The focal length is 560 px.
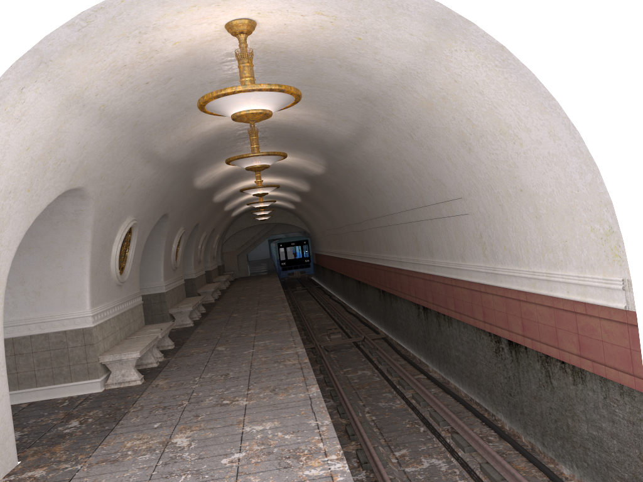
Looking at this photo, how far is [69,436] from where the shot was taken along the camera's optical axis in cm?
626

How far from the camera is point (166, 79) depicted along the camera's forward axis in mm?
6218

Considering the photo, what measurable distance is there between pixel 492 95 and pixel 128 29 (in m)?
3.28

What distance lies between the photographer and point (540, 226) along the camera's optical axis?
576 centimetres

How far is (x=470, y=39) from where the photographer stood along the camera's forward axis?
15.2 ft

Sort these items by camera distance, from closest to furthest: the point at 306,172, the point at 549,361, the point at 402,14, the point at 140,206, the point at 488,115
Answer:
the point at 402,14 < the point at 488,115 < the point at 549,361 < the point at 140,206 < the point at 306,172

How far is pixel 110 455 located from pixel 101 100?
3.54 metres

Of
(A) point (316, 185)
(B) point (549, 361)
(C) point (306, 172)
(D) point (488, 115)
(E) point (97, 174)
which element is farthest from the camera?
(A) point (316, 185)

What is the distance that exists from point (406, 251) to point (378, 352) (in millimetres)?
2693

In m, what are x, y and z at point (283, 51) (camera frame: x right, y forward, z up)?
(-0.42, 6.20, 2.12)

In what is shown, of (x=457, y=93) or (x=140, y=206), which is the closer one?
(x=457, y=93)

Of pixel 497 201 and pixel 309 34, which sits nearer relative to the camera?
pixel 309 34

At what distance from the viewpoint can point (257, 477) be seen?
4.53 m

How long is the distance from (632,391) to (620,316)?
70 centimetres

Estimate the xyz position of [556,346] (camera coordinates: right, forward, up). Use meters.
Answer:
(2.48, 5.88, -1.11)

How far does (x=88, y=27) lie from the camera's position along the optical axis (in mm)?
4324

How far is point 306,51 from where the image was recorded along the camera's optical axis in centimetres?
619

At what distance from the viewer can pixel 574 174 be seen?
483 cm

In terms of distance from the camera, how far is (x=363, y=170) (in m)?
11.3

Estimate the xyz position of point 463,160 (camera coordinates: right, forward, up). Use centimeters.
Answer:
(173, 682, 99)

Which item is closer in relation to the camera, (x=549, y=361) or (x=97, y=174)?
(x=549, y=361)

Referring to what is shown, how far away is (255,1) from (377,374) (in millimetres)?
8617

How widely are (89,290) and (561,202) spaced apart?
259 inches
